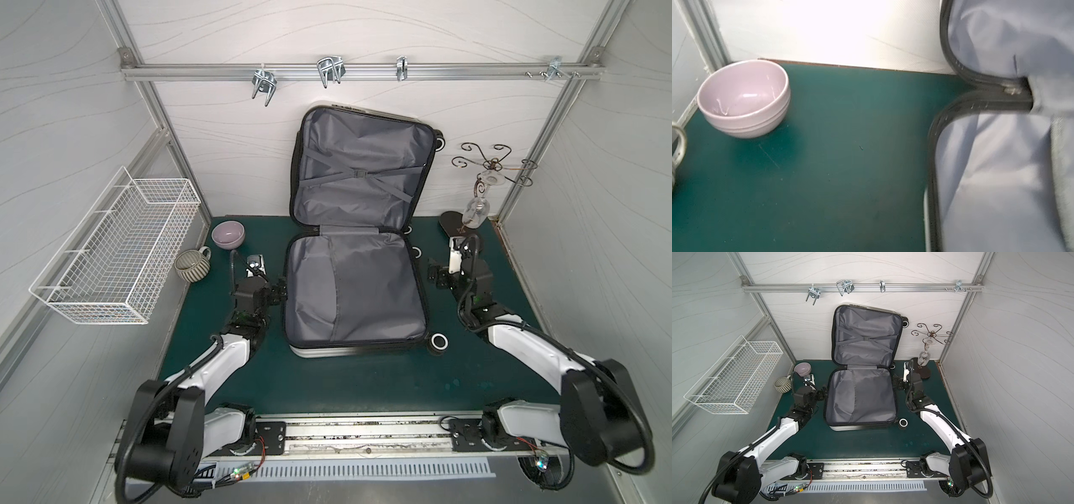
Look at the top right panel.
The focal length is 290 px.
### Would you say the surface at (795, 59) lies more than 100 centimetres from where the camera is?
No.

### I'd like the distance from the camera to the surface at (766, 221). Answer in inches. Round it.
12 inches.

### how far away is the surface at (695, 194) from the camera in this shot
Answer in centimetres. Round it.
34 centimetres.

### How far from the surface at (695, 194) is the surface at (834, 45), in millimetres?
307 millimetres.

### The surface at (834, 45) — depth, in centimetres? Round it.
52 centimetres.

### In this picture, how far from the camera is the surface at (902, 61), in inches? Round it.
20 inches.

